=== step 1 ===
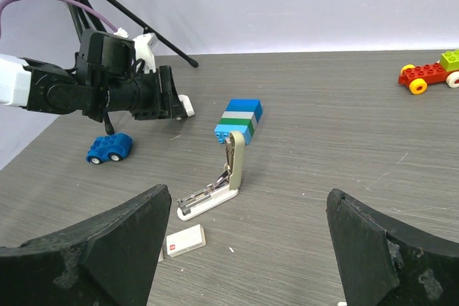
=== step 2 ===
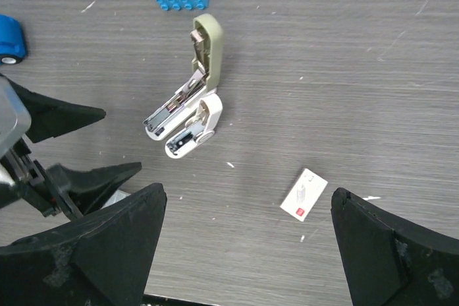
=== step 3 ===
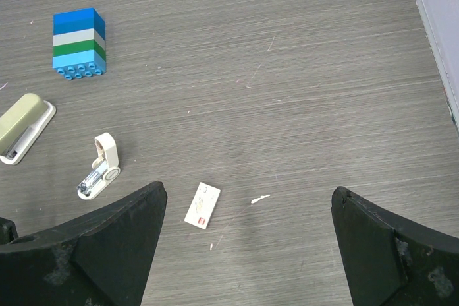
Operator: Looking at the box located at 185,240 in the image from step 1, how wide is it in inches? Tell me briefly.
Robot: Probably around 1.3in.
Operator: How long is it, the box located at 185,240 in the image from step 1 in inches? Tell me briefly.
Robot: Probably 2.3in.
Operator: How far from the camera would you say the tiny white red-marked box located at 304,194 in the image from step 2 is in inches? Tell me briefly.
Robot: It's 12.7in away.
